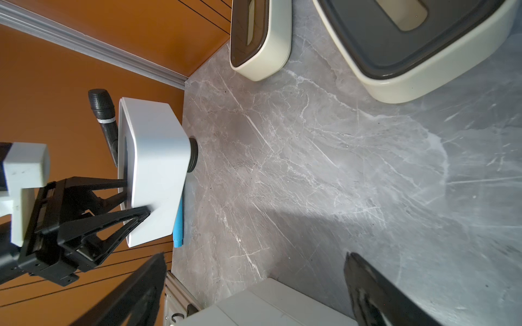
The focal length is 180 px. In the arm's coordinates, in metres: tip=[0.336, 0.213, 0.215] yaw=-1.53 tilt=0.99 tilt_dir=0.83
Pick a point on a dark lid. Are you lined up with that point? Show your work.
Dark lid: pixel (387, 50)
Where the gripper would land if lowered straight down: (374, 223)
Error right in the picture ≈ 0.044 m
Error up in the picture ≈ 0.163 m
Picture right, in the arm's axes = (cos(yaw), sin(yaw)) = (cos(-1.53), sin(-1.53)) = (0.041, -0.999)
Picture up, in the arm's axes = (-sin(yaw), cos(yaw)) = (0.999, 0.041)
Move = error right · picture right + error up · picture up = 0.044 · (0.041, -0.999) + 0.163 · (0.999, 0.041) = (0.165, -0.037) m
Target = tip + move = (0.336, 0.213) + (0.165, -0.037) = (0.501, 0.176) m
Length of the move = √(0.165² + (-0.037)²) = 0.169 m
Lined up (within 0.02 m)? 0.169 ≥ 0.02, so no
